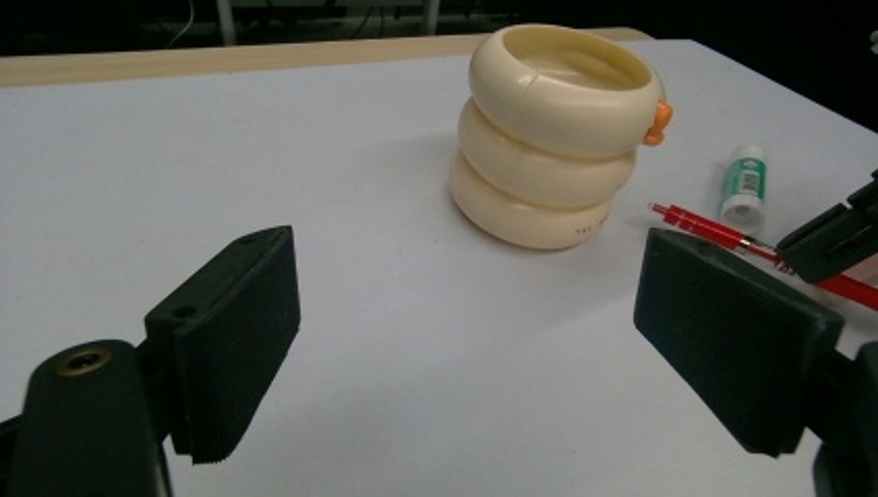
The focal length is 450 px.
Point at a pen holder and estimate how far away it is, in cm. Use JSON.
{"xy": [566, 106], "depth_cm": 20.3}
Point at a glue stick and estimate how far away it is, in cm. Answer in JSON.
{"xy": [742, 212], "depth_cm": 29.8}
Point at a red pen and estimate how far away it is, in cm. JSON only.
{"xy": [690, 218], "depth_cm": 27.8}
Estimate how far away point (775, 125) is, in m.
0.450
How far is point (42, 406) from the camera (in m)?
0.055
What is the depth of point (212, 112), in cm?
31.7
